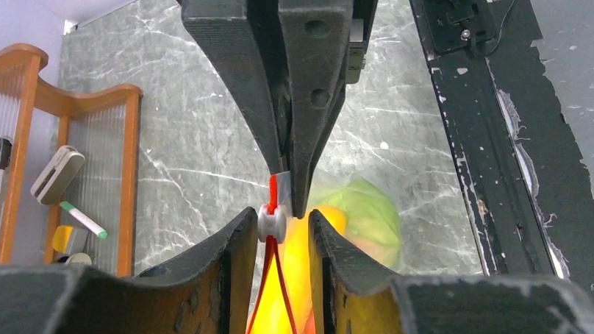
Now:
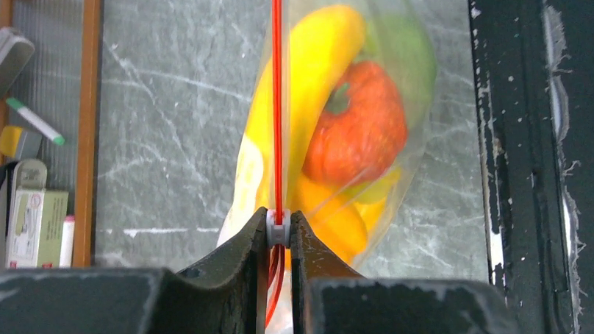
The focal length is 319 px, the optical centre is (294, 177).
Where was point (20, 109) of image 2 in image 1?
[70, 210]
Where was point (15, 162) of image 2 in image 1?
[66, 256]
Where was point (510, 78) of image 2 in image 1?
[481, 148]
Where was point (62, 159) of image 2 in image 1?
[104, 250]
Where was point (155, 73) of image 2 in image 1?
[183, 169]
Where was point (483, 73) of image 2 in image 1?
[457, 146]
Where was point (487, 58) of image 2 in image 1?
[458, 133]
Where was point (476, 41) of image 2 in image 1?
[446, 121]
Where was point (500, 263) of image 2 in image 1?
hidden
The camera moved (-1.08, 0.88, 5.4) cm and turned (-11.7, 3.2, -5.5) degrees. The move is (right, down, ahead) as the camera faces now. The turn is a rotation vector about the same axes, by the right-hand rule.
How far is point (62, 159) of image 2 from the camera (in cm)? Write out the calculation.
Same point in image 1: (104, 250)
Lens distortion: small
With the camera's turn undone = (104, 250) rotated by (11.7, -3.2, 5.5) degrees = (80, 166)
Shift in x = 80 - 62 = 18 px
Pixels from centre = 80 - 294 = -214 px
Depth = (focal length * move right - pixels from centre * move ahead) / shift = (319 * (-1.08) - (-214) * 5.4) / 18 = (-344.52 - (-1155.6)) / 18 = 811.08 / 18 = 45.1 cm
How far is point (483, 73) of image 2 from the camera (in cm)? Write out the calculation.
Same point in image 1: (457, 146)
Lens distortion: small
With the camera's turn undone = (457, 146) rotated by (11.7, -3.2, 5.5) degrees = (446, 95)
Shift in x = 446 - 483 = -37 px
Pixels from centre = 446 - 294 = 152 px
Depth = (focal length * move right - pixels from centre * move ahead) / shift = (319 * (-1.08) - 152 * 5.4) / (-37) = (-344.52 - 820.8) / (-37) = -1165.32 / (-37) = 31.5 cm
